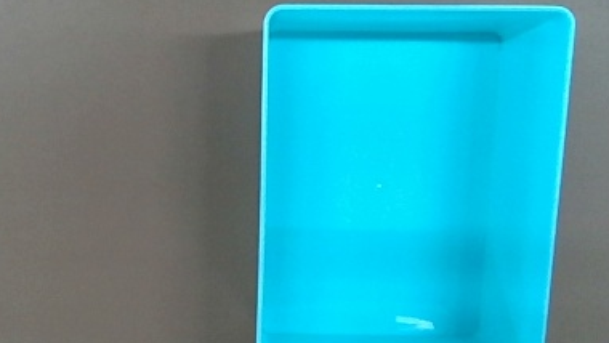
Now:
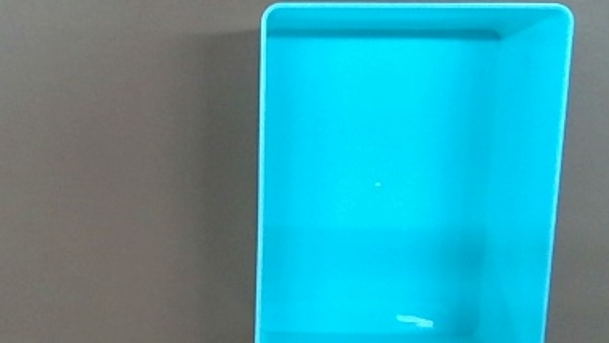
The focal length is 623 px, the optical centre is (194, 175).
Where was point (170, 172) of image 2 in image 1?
[172, 173]
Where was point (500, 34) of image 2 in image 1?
[502, 36]
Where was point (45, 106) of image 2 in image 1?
[47, 107]
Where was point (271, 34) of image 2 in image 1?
[274, 36]
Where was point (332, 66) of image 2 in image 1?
[334, 68]
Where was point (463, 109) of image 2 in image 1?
[465, 111]
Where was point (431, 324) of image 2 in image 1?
[432, 325]
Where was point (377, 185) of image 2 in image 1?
[378, 186]
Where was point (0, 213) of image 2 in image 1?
[2, 214]
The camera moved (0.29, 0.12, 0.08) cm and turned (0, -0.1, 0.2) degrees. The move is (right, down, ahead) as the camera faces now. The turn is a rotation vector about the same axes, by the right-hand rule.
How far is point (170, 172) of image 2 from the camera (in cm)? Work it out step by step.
Match in image 1: (172, 173)
Lens distortion: small
Without the rotation = (172, 173) rotated by (0, 0.1, -0.2) degrees = (173, 173)
Shift in x = 173 - 170 = 3 px, too small to triangulate
Estimated depth ~ 59.9 cm
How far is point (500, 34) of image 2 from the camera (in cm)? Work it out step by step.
Match in image 1: (502, 36)
Lens distortion: small
Without the rotation = (502, 36) rotated by (0, 0.1, -0.2) degrees = (503, 35)
Shift in x = 503 - 500 = 3 px, too small to triangulate
Estimated depth ~ 57.1 cm
